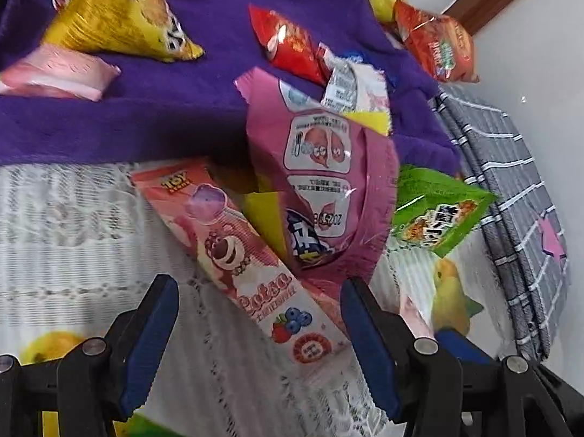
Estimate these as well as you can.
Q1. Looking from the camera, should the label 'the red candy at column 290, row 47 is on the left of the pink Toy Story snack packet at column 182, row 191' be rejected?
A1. yes

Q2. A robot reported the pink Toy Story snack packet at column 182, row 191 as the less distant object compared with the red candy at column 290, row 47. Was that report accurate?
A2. yes

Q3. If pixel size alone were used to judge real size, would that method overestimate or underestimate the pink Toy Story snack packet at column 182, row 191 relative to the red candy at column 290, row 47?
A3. overestimate

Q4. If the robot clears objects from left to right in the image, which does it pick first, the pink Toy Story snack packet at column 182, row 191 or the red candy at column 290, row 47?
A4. the pink Toy Story snack packet

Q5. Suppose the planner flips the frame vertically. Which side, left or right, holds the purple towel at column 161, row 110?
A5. left

